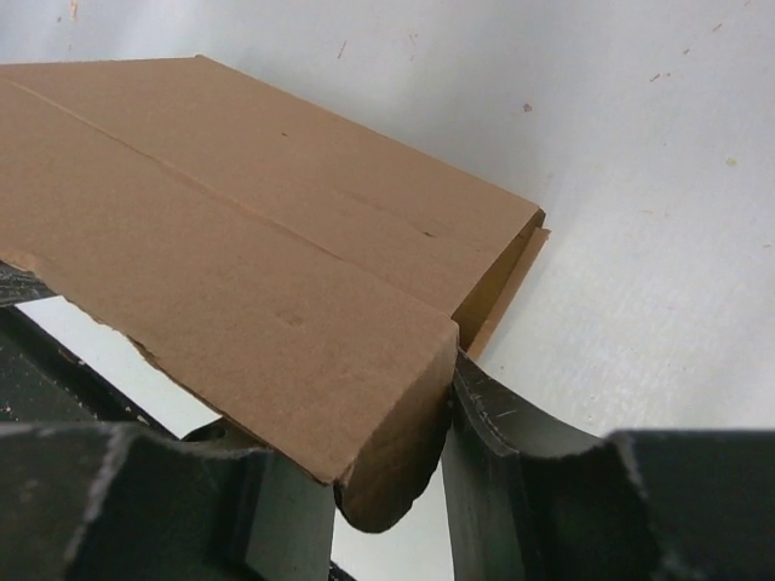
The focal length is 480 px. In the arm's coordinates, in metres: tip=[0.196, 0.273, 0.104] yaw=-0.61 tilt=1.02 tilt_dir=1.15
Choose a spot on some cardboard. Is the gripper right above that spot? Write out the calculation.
Cardboard: at (292, 260)
Going straight down, the gripper lands at: (389, 347)
Error right in the image ≈ -0.009 m
Error up in the image ≈ 0.022 m
Image right, in the arm's axes = (cos(yaw), sin(yaw)) = (cos(-0.61), sin(-0.61)) = (0.820, -0.573)
Image up, in the arm's axes = (-sin(yaw), cos(yaw)) = (0.573, 0.820)
Move = error right · image right + error up · image up = -0.009 · (0.820, -0.573) + 0.022 · (0.573, 0.820) = (0.005, 0.023) m
Goal = tip + move = (0.196, 0.273) + (0.005, 0.023) = (0.201, 0.296) m
Distance to move = √(0.005² + 0.023²) = 0.024 m
Lined up (within 0.02 m)? 0.024 ≥ 0.02, so no
